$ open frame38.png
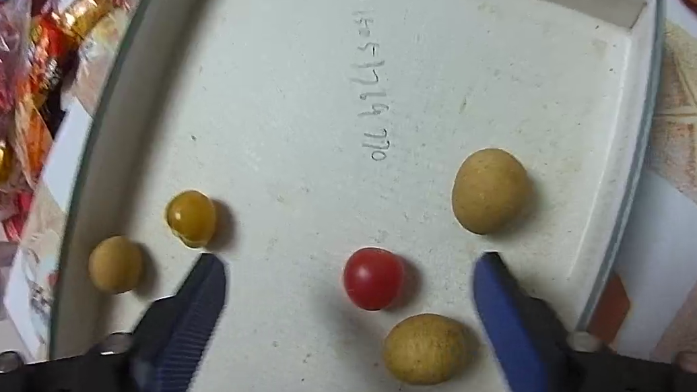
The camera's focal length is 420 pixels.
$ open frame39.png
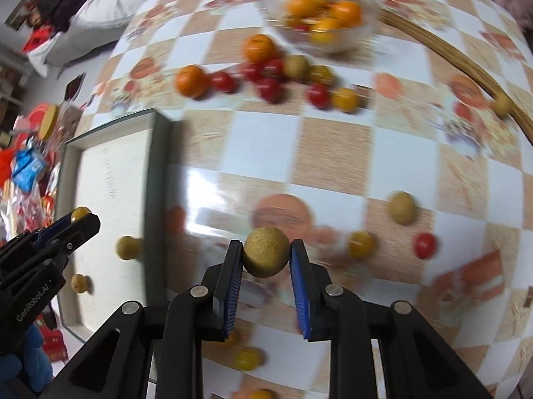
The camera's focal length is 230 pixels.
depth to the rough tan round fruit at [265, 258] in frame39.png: 11 centimetres.
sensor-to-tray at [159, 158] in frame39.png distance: 21 centimetres.
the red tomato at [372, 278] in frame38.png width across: 2 centimetres.
